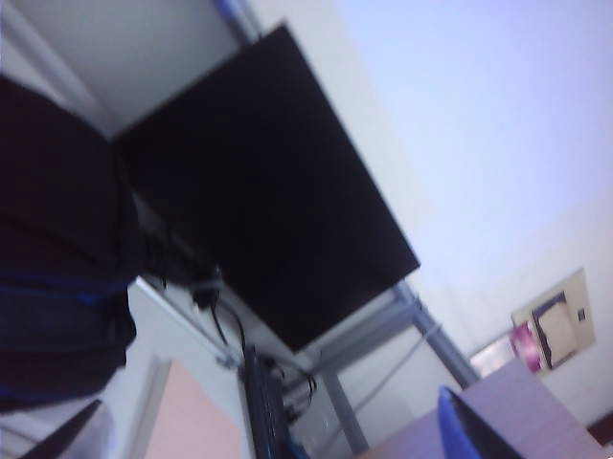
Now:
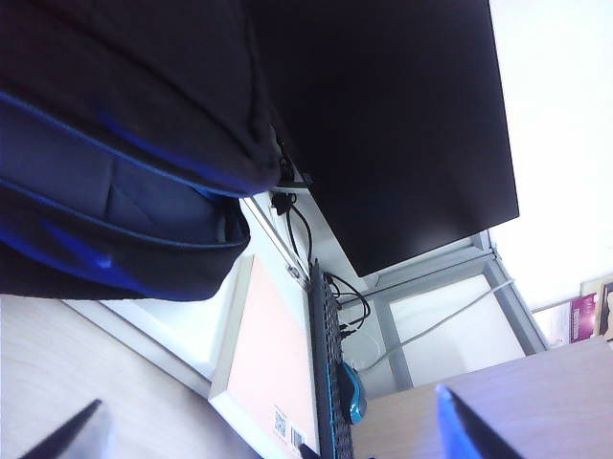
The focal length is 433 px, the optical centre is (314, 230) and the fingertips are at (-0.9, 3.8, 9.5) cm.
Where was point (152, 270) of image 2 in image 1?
[26, 375]
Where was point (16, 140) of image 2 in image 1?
out of view
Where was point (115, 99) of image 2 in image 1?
out of view
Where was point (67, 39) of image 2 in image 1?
out of view
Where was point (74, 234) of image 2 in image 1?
out of view
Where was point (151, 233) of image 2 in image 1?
[24, 344]
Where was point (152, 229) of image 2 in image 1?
[26, 340]
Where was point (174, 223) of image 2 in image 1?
[55, 333]
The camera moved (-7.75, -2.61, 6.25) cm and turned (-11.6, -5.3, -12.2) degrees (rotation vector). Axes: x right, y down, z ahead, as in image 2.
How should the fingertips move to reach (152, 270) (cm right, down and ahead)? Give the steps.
Same point in image 1: (26, 375)
Lens distortion: small
Corrected for the turn = (26, 375) rotated by (11.6, 5.3, 12.2) degrees = (75, 224)
Disparity in x = 75 − 152 = -77 px
Pixels from centre = 75 − 314 = -239 px
Depth = (focal length × move right − pixels from centre × move ahead) ÷ disparity = (433 × (-7.75) − (-239) × 6.25) ÷ (-77) = (-3355.75 − (-1493.75)) ÷ (-77) = -1862 ÷ (-77) = 24.2 cm
Right of the camera = (x − centre x) × depth ÷ focal length = (152 − 314) × 24.2 ÷ 433 = -9.1 cm
Down from the camera = (y − centre y) × depth ÷ focal length = (270 − 230) × 24.2 ÷ 433 = 2.2 cm
Offset = (right, down, depth) − fingertips = (-9.1, 2.2, 24.2) − (-0.9, 3.8, 9.5) = (-8.2, -1.6, 14.7) cm
Between the fingers? no
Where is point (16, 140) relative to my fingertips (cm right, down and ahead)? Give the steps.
Same point in image 1: out of view, so can't triangulate
Estimated depth ≈ 19.4 cm
Right of the camera ≈ -13.2 cm
Down from the camera ≈ -4.0 cm
Offset = (right, down, depth) − fingertips = (-13.2, -4.0, 19.4) − (-0.9, 3.8, 9.5) = (-12.3, -7.8, 9.9) cm
Between the fingers? no
